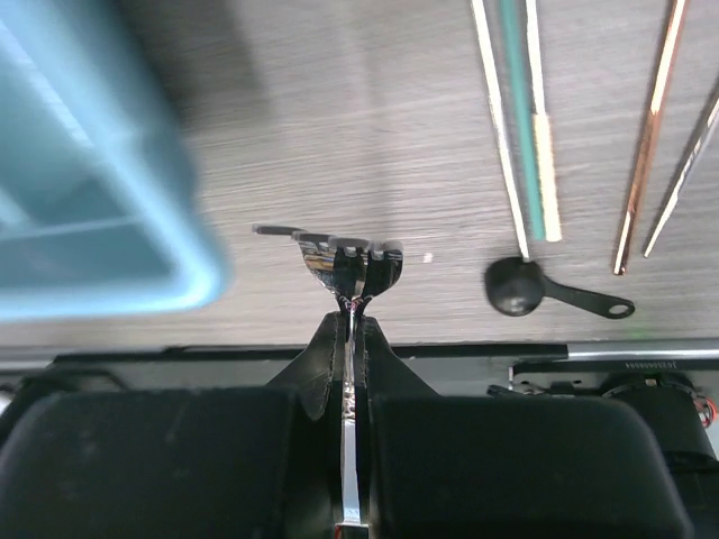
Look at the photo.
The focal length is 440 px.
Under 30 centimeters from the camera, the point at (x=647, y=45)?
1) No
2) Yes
2

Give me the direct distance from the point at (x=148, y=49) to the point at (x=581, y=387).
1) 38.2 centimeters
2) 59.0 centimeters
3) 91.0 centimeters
1

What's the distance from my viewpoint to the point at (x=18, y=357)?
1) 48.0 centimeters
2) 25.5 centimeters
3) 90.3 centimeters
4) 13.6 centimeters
1

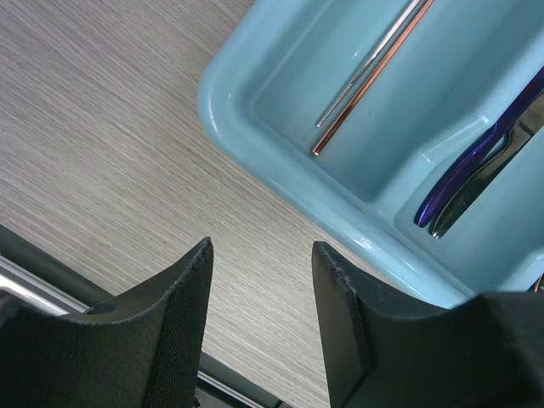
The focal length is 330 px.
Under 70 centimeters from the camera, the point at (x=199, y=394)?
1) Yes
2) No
1

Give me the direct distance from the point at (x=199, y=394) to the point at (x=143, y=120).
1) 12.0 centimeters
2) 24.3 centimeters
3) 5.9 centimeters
2

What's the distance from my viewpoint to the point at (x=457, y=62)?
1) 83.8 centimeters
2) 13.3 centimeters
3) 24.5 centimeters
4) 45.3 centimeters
3

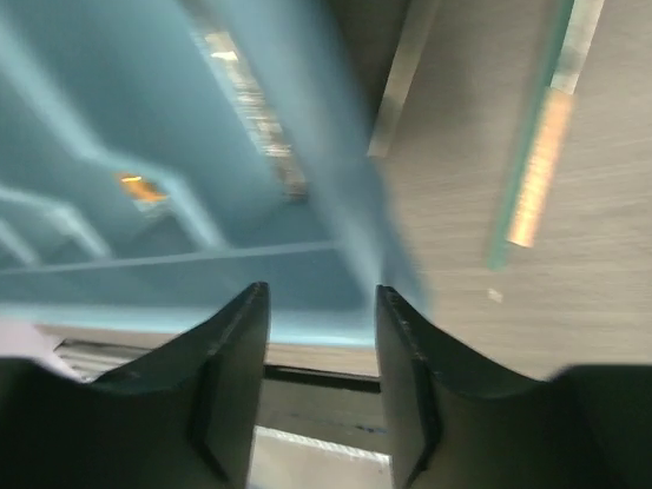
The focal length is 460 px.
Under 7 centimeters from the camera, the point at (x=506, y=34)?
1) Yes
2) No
2

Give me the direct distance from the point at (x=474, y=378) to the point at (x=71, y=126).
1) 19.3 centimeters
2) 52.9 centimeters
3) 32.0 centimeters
1

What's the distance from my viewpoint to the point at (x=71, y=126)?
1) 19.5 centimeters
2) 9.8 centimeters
1

